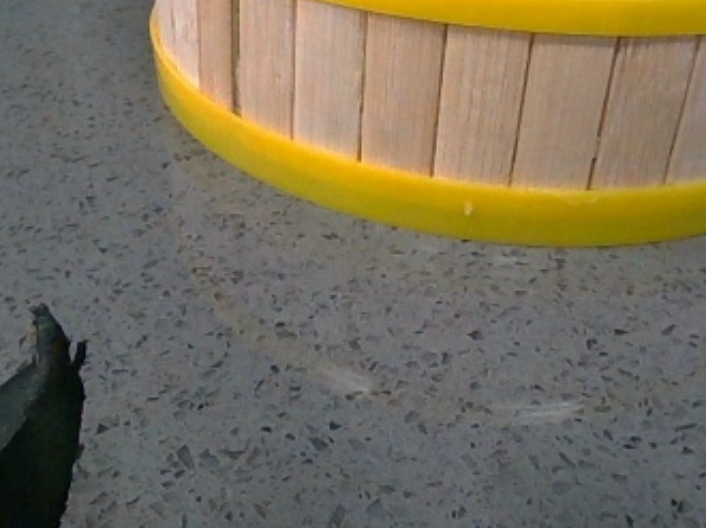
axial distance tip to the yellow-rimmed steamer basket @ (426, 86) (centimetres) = 9
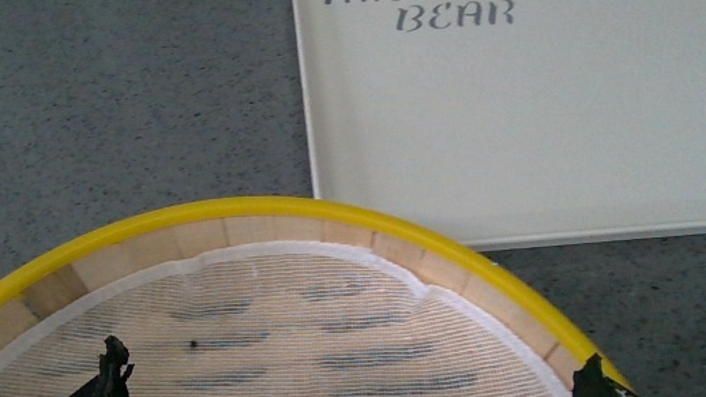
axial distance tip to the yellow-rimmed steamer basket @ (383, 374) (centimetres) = 7
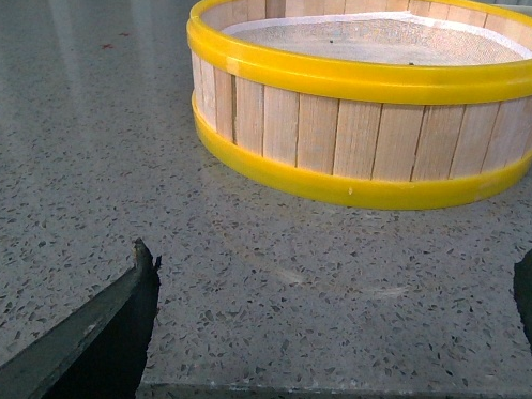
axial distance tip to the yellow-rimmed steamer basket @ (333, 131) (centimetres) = 9
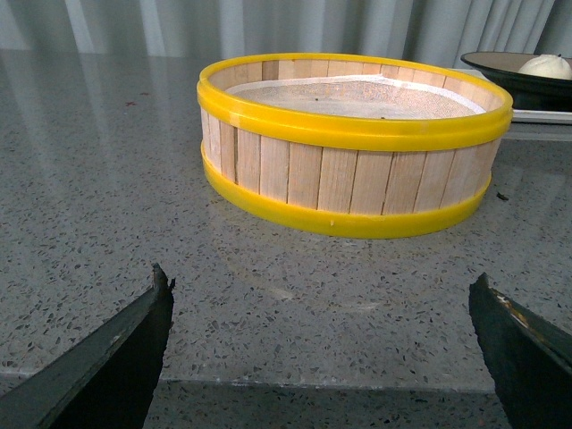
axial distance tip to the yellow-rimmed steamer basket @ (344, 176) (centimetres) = 9
